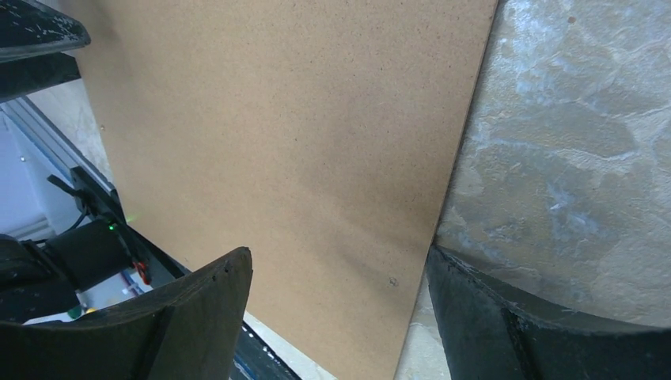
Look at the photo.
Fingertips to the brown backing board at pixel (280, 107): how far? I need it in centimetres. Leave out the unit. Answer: 7.5
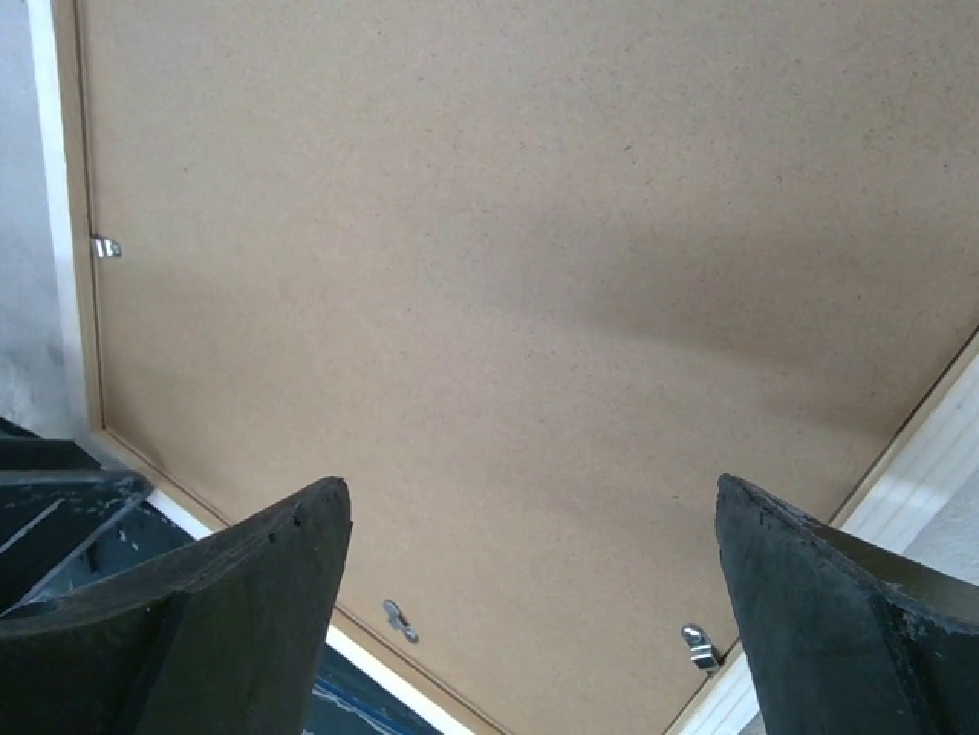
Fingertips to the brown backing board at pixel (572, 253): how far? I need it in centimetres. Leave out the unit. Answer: 7.8
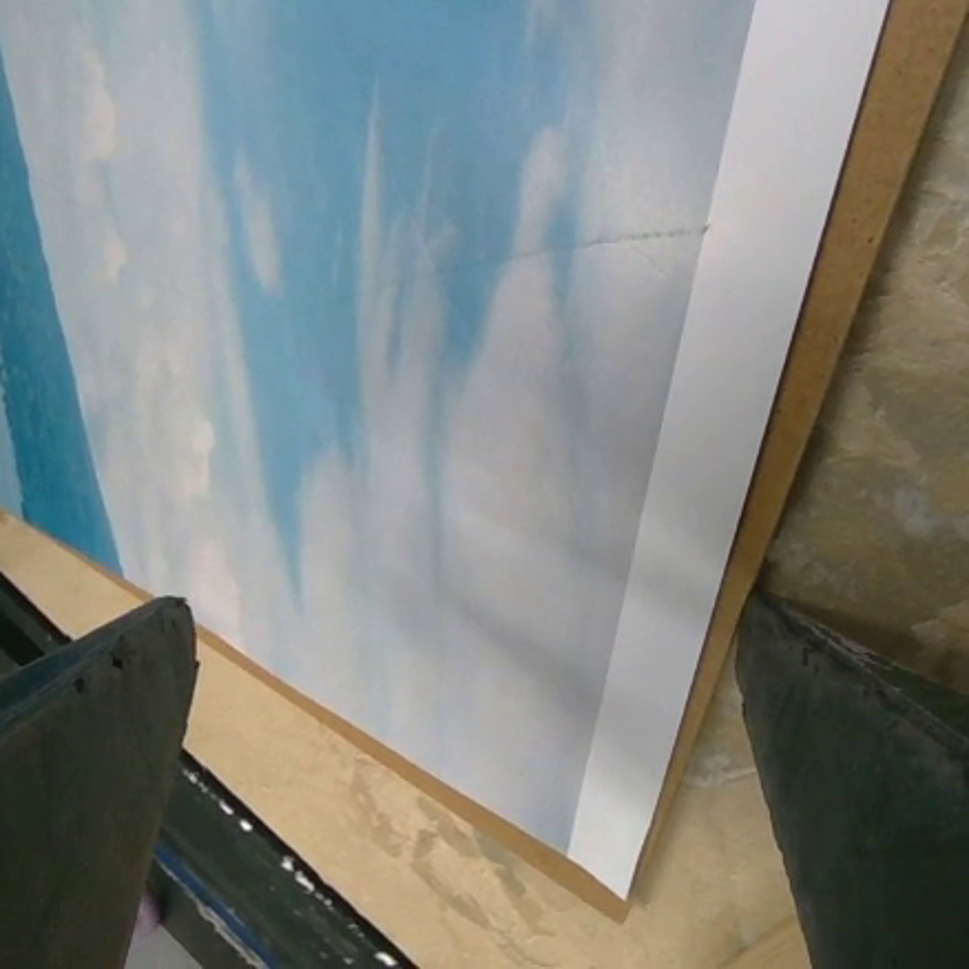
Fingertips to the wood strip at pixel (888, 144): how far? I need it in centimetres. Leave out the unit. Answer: 8.8
